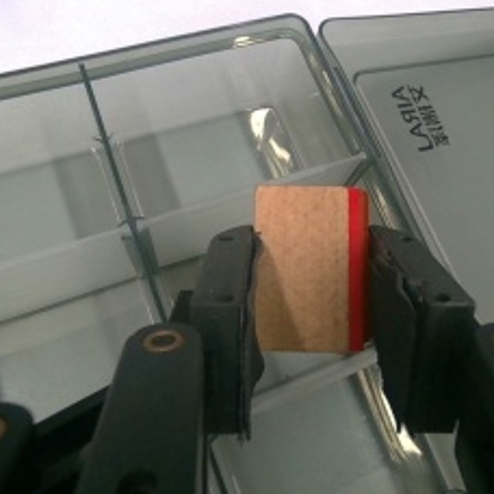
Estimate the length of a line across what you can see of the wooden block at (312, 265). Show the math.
Real size ≈ 3.1 cm
Opposite edges: (312, 185), (312, 352)
Apparent size = 352 - 185 = 167 px
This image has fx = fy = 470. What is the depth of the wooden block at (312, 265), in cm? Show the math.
Distance from the camera = focal length × real size / apparent size = 470 × 3.1 / 167 = 8.7 cm
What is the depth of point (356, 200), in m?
0.09
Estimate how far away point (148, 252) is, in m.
0.12
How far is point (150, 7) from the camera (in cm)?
18.3
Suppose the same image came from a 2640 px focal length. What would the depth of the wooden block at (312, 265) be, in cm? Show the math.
Distance from the camera = focal length × real size / apparent size = 2640 × 3.1 / 167 = 49.0 cm
